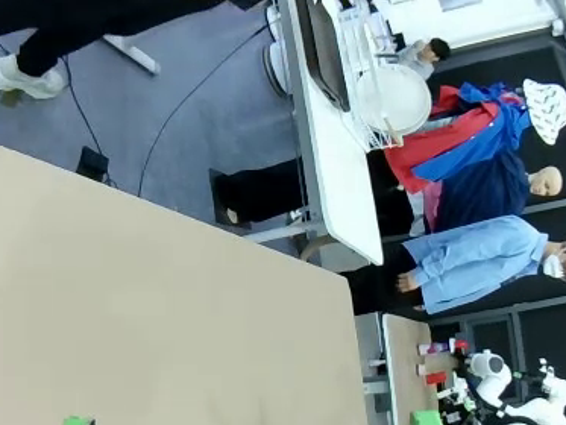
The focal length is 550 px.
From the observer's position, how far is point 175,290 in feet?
2.07

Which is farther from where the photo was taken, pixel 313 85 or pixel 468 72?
pixel 468 72

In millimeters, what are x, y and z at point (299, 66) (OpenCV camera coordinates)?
(47, -386, 1421)

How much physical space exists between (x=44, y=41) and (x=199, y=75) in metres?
1.39

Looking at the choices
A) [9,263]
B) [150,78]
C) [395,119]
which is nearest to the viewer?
[9,263]

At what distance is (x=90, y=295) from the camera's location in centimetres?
49.3

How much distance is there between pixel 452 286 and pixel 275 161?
1.67m

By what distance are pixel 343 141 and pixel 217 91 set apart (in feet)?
4.85

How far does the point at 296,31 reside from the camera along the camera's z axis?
1449 mm

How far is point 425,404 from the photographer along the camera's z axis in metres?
2.38

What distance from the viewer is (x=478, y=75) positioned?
506.6 centimetres

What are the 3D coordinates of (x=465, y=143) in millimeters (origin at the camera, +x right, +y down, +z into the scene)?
(711, -280, 2076)

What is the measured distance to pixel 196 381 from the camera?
0.62 metres

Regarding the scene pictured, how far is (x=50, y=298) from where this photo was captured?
444 millimetres

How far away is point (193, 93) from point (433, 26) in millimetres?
3310

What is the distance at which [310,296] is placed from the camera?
1.05 m

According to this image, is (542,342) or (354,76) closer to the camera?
(354,76)

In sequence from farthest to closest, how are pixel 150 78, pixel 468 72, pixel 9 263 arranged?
pixel 468 72
pixel 150 78
pixel 9 263

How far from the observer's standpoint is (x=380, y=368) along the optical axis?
2.22 m

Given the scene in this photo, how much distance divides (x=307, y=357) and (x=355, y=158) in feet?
2.90

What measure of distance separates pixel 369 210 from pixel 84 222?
131.7 centimetres

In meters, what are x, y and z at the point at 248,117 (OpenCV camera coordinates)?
(-0.201, -0.563, 3.228)

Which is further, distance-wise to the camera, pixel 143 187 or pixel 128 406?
pixel 143 187
